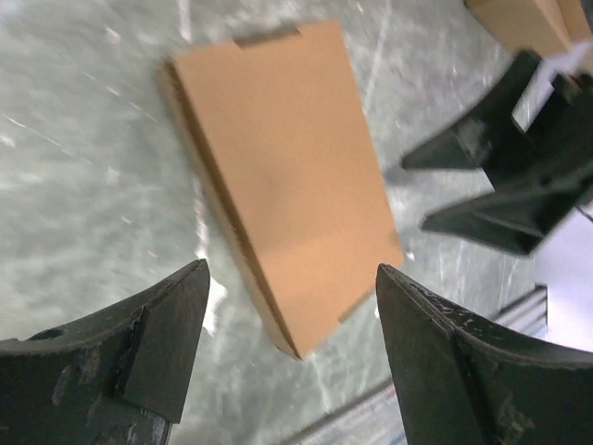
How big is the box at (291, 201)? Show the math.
Real size ≈ 20.0 cm
Opposite edges: (246, 40), (329, 334)
Apparent size = √((329 - 246)² + (334 - 40)²) = 305 px
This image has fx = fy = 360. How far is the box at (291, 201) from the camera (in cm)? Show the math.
Depth = focal length · real size / apparent size = 360 · 20.0 / 305 = 23.6 cm
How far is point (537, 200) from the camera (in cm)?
23.2
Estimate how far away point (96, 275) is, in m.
0.194
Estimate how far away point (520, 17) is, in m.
0.427
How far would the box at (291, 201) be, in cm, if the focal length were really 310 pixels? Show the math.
Depth = focal length · real size / apparent size = 310 · 20.0 / 305 = 20.3 cm
